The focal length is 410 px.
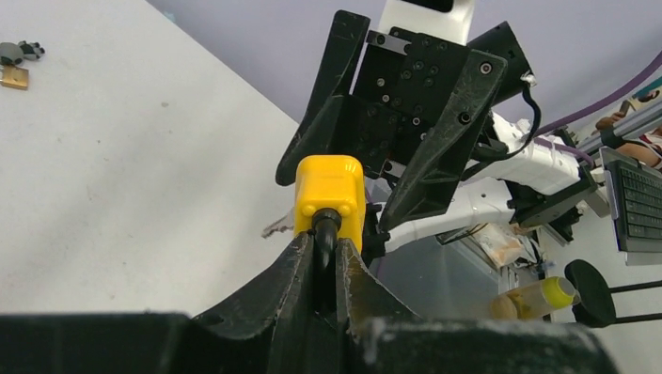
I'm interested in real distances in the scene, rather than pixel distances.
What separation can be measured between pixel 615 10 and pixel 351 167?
707 mm

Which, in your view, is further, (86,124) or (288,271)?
(86,124)

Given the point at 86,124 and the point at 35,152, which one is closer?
the point at 35,152

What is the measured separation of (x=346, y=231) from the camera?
14.9cm

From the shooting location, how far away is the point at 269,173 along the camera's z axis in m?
0.731

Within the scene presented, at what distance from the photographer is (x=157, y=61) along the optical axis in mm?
706

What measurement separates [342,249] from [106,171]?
530 mm

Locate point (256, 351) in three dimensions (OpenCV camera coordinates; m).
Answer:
(-0.008, 0.018, 0.044)

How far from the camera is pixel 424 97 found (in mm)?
258

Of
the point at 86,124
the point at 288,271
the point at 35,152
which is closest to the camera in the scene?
the point at 288,271

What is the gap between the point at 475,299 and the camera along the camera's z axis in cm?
90.8

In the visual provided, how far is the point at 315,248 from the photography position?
137 millimetres

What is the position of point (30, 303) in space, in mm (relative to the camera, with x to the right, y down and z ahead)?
(-319, 124, 432)

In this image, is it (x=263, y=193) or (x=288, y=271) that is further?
(x=263, y=193)

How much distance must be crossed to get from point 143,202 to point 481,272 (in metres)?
0.771

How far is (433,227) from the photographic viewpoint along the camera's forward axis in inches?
23.03

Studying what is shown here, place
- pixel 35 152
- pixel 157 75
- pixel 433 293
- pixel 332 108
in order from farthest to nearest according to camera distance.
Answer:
pixel 433 293
pixel 157 75
pixel 35 152
pixel 332 108

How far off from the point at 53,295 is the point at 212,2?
1.903ft

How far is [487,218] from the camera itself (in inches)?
22.48

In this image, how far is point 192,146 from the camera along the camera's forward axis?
0.660 m

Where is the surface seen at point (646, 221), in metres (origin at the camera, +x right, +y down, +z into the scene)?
(0.539, 0.059, 0.674)

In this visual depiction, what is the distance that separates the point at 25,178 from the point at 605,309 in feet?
6.645

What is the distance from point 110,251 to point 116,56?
0.333 m
